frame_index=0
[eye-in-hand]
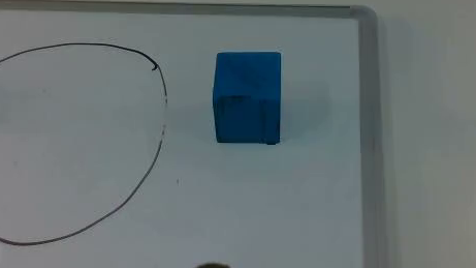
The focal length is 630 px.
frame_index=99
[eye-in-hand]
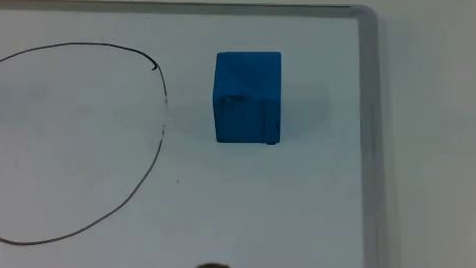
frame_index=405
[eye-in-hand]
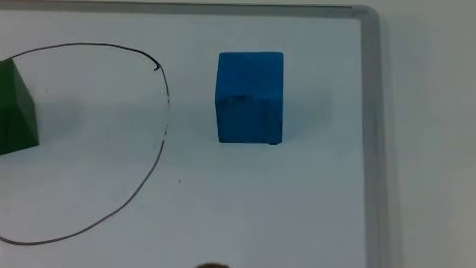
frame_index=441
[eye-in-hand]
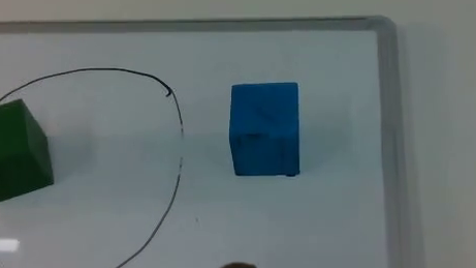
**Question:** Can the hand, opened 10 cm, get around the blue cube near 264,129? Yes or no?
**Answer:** Yes

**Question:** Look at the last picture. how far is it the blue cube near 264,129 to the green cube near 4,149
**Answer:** About 18.4 cm, straight-line.

